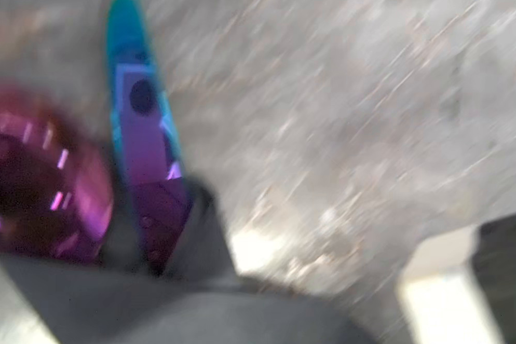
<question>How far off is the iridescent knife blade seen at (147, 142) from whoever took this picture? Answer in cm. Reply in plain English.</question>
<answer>It's about 11.1 centimetres away.</answer>
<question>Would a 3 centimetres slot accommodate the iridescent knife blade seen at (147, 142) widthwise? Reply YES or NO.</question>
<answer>YES</answer>
